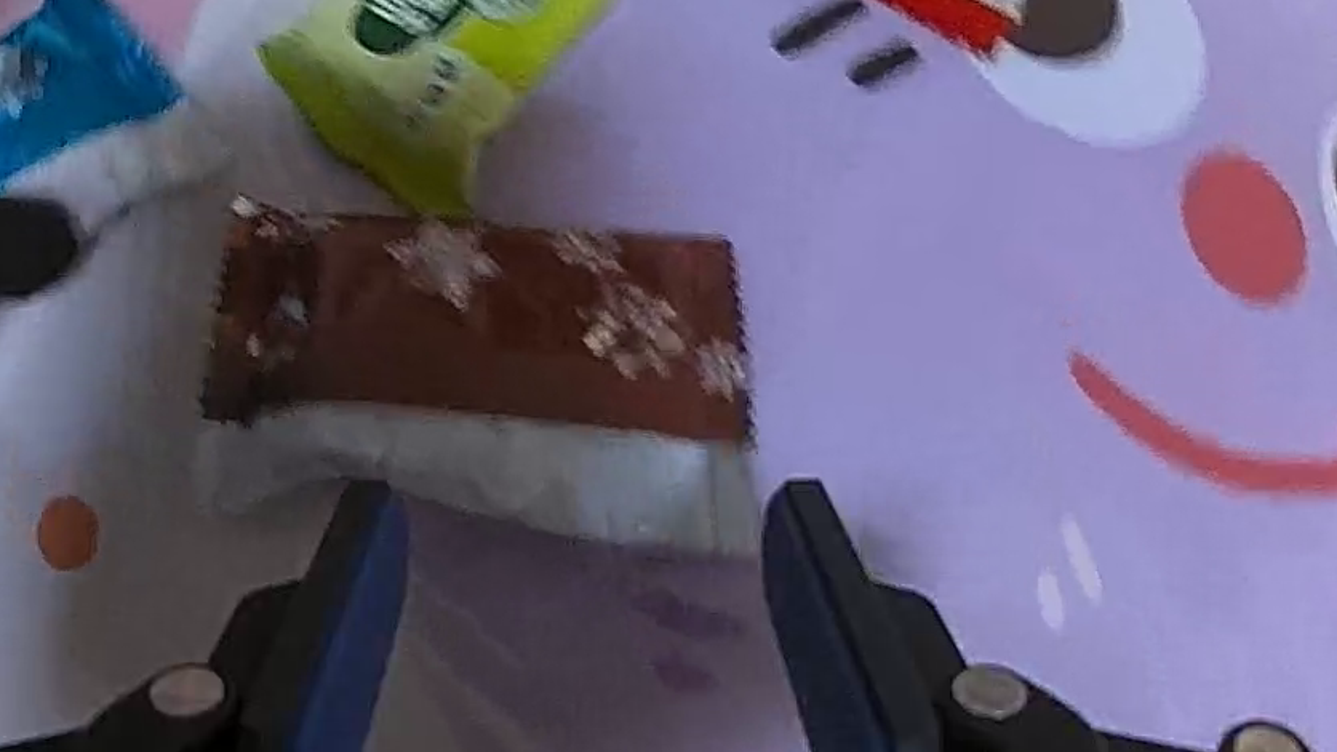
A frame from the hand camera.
Would a ruler show the brown pack at (483, 333) as wider than 0.082 metres?
no
What's the z-distance of the blue pack at (29, 95) from the camera? Reply in plain English.
I'd estimate 0.143 metres.
Can you tell how far the brown pack at (483, 333) is from the camera? Reply in plain English.
Estimated at 0.140 metres.
